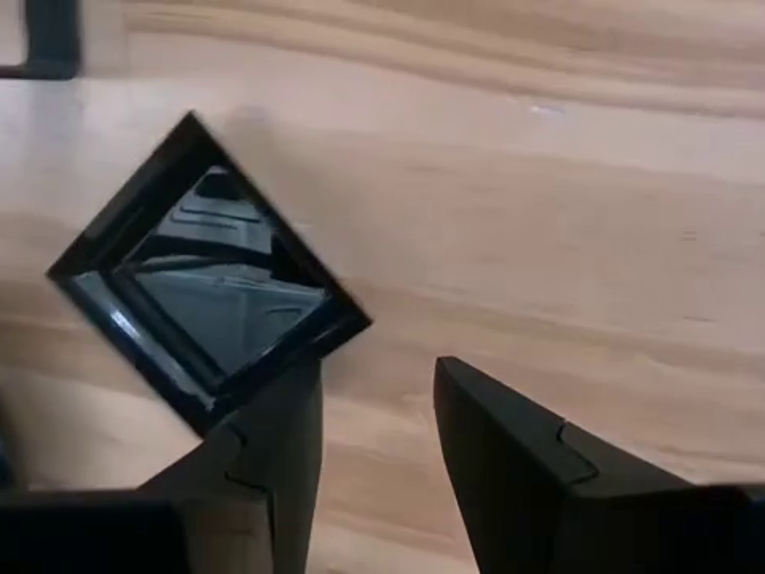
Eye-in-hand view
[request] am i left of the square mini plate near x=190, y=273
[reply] No
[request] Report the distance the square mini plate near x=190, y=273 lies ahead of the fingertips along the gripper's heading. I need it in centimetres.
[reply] 4.0 cm
